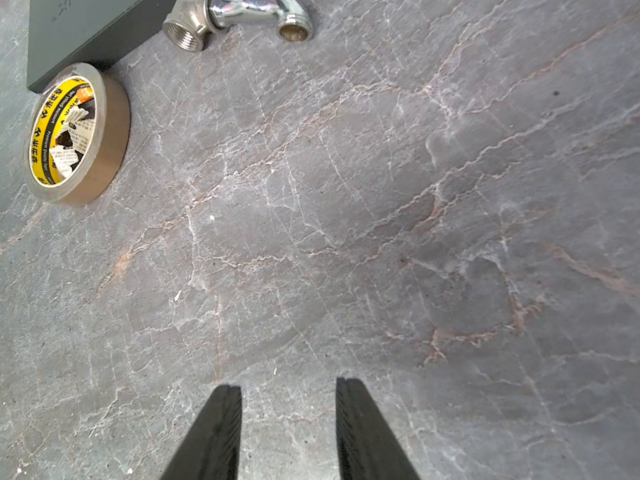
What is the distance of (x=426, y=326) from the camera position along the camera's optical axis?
0.15m

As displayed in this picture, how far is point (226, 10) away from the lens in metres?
0.19

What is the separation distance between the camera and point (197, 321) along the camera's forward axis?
0.19 metres

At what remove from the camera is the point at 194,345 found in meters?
0.19

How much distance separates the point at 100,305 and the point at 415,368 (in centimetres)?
20.5

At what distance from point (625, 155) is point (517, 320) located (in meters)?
0.07

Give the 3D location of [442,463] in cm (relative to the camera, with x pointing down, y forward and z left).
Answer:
(8.0, 14.2, -4.6)

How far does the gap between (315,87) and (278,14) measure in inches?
1.67

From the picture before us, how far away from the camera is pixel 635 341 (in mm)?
127

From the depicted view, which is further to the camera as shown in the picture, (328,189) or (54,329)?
(54,329)

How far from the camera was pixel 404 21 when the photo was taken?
17.0 cm

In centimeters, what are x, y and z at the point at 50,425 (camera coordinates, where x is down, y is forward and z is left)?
(11.9, 22.5, 18.6)

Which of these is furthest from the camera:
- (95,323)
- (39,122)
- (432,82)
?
(39,122)

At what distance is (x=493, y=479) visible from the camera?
136mm

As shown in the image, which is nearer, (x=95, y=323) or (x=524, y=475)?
(x=524, y=475)

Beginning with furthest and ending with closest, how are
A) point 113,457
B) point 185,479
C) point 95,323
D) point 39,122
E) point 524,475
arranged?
point 39,122 → point 95,323 → point 113,457 → point 524,475 → point 185,479

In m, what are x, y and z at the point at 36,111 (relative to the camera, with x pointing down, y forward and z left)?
(-0.098, 0.251, 0.233)

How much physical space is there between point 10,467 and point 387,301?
0.29m

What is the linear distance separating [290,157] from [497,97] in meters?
0.10

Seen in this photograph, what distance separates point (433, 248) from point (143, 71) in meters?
0.24

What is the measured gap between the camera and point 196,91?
8.50 inches

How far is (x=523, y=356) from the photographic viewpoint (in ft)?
0.45

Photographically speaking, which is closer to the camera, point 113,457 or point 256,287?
point 256,287
